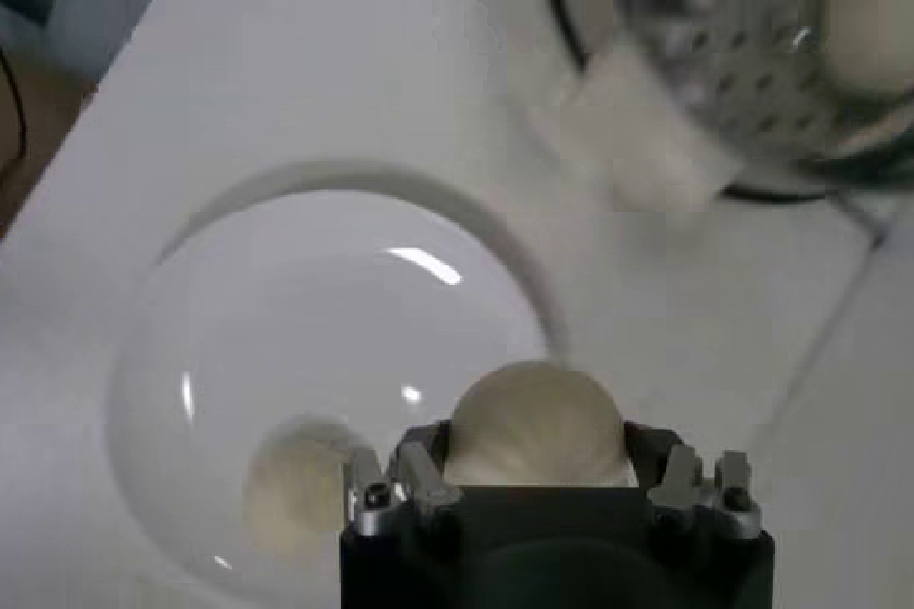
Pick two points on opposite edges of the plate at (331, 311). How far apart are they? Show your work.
Physical span ≈ 30.3 cm
Edges: (156, 543), (435, 213)
Span in pixels = √((435 − 156)² + (543 − 213)²) = 432 px
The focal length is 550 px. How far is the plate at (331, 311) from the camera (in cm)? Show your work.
Depth = focal length × physical span ÷ span in pixels = 550 × 30.3 ÷ 432 = 38.6 cm
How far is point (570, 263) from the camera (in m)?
0.442
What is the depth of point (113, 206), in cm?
36.3
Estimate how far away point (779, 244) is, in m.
0.482
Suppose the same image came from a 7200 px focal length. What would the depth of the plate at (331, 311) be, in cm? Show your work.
Depth = focal length × physical span ÷ span in pixels = 7200 × 30.3 ÷ 432 = 505.0 cm
